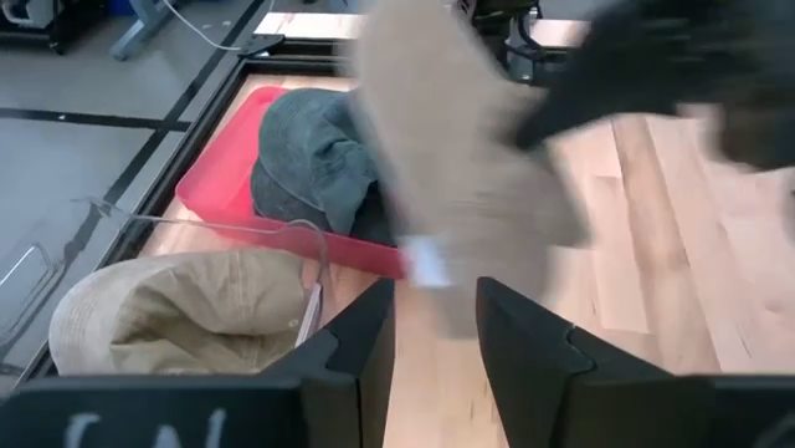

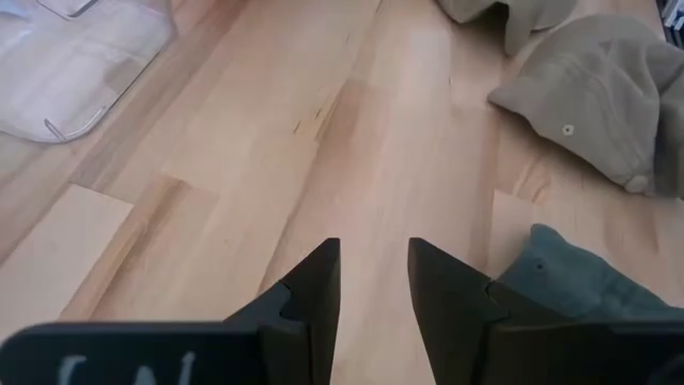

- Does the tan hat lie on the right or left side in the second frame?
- right
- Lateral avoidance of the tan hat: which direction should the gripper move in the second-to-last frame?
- right
